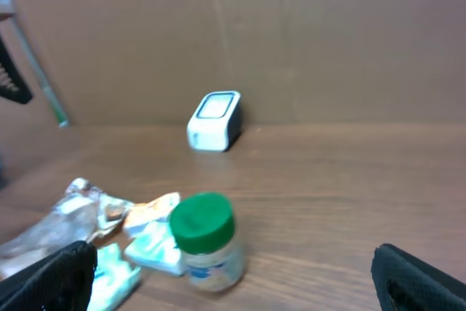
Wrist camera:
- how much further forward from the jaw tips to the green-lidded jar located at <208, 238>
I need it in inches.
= 4.9
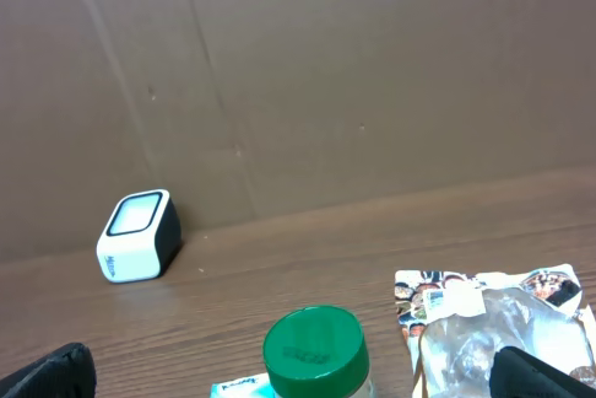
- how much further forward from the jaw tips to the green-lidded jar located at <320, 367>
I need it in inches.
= 3.9
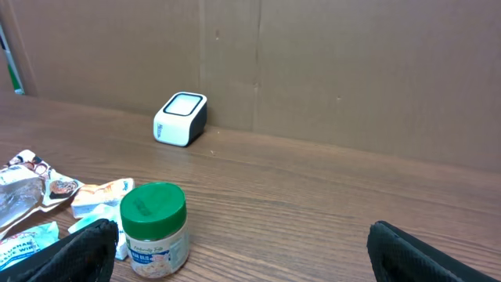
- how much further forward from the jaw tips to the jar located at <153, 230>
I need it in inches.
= 4.3
